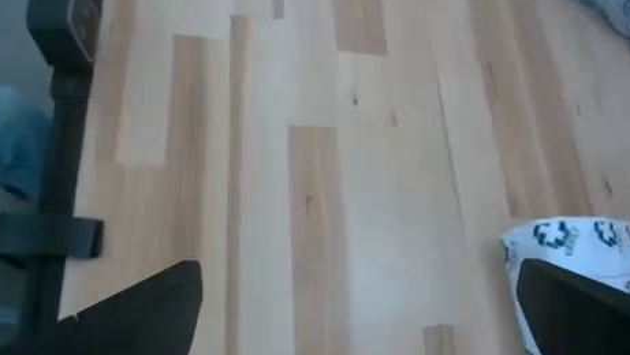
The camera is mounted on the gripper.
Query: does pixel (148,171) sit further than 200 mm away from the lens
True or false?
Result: true
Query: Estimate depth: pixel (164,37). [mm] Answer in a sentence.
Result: Pixel (164,37) has a depth from the camera of 355 mm.
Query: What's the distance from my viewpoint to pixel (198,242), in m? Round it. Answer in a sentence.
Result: The distance between the lens and pixel (198,242) is 0.30 m.
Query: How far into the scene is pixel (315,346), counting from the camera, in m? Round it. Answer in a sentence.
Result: Seen from the camera, pixel (315,346) lies at a depth of 0.29 m.
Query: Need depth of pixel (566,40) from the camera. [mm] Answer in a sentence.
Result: The camera sees pixel (566,40) at a depth of 445 mm.
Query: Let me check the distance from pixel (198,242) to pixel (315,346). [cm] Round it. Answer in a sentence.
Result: The distance from pixel (198,242) to pixel (315,346) is 10 cm.
